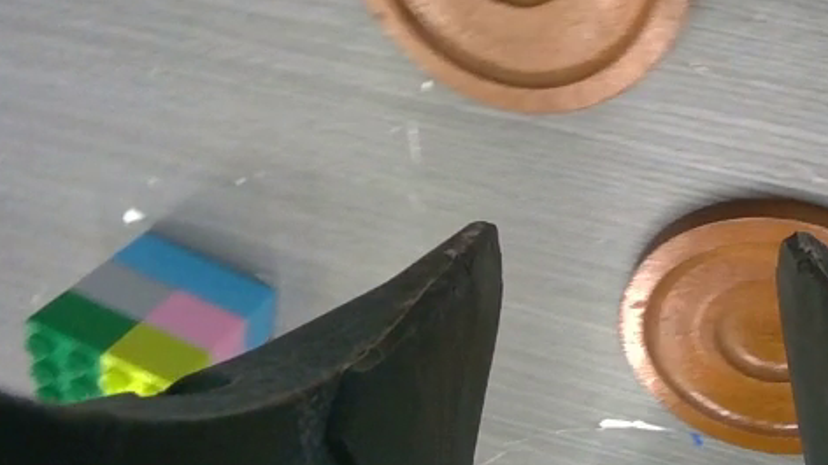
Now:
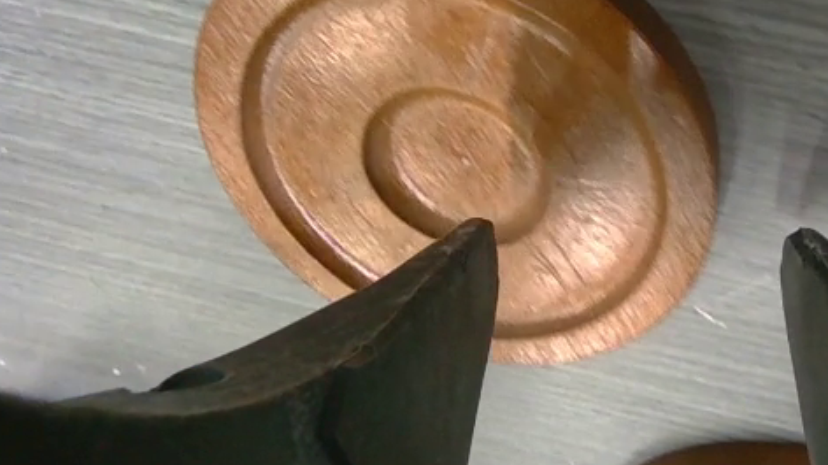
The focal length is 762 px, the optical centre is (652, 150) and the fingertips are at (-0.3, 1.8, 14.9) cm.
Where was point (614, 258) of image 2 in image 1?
[623, 10]
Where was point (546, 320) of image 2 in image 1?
[574, 72]
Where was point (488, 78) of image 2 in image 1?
out of view
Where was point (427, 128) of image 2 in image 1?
out of view
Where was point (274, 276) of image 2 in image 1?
[376, 68]
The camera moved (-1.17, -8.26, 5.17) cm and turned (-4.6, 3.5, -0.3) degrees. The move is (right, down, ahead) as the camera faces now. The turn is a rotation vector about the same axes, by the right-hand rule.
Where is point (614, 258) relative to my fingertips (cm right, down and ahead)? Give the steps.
Match in image 1: (623, 10)
Lens distortion: small
Without the rotation = (623, 10) rotated by (4.6, -3.5, 0.3) degrees = (576, -55)
Disparity in y = -55 - 258 = -313 px
Pixels from centre = -55 - 150 = -205 px
Depth = (focal length * move down - pixels from centre * move ahead) / disparity = (762 * (-8.26) - (-205) * 5.17) / (-313) = (-6294.12 - (-1059.85)) / (-313) = -5234.27 / (-313) = 16.7 cm
Right of the camera = (x - centre x) * depth / focal length = (614 - 652) * 16.7 / 762 = -0.8 cm
Down from the camera = (y - centre y) * depth / focal length = (258 - 150) * 16.7 / 762 = 2.4 cm
Offset = (right, down, depth) - fingertips = (-0.8, 2.4, 16.7) - (-0.3, 1.8, 14.9) = (-0.5, 0.6, 1.8) cm
Is that point where the fingertips would close? maybe
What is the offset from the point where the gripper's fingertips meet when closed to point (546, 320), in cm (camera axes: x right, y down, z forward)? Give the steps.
Match in image 1: (574, 72)
Lens distortion: small
Without the rotation = (574, 72) rotated by (4.6, -3.5, 0.3) degrees = (526, 8)
Disparity in y = 8 - 320 = -312 px
Pixels from centre = 8 - 150 = -142 px
Depth = (focal length * move down - pixels from centre * move ahead) / disparity = (762 * (-8.26) - (-142) * 5.17) / (-312) = (-6294.12 - (-734.14)) / (-312) = -5559.98 / (-312) = 17.8 cm
Right of the camera = (x - centre x) * depth / focal length = (546 - 652) * 17.8 / 762 = -2.5 cm
Down from the camera = (y - centre y) * depth / focal length = (320 - 150) * 17.8 / 762 = 4.0 cm
Offset = (right, down, depth) - fingertips = (-2.5, 4.0, 17.8) - (-0.3, 1.8, 14.9) = (-2.2, 2.2, 2.9) cm
Is that point where the fingertips would close? no
